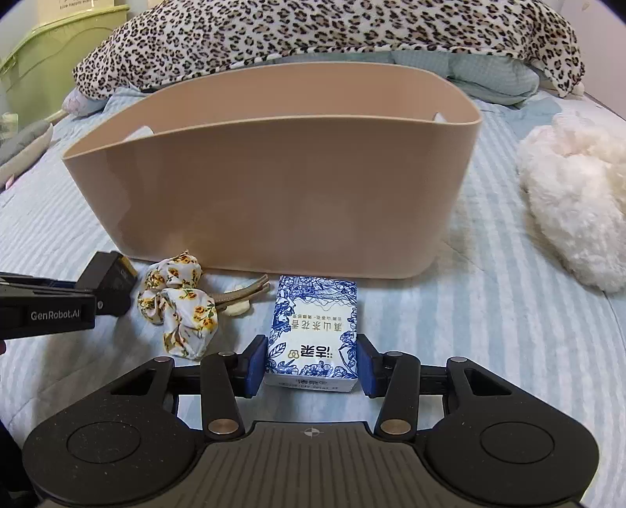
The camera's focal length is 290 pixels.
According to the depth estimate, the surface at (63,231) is 269mm from the camera.
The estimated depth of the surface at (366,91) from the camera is 255mm.
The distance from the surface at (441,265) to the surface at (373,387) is 141mm.
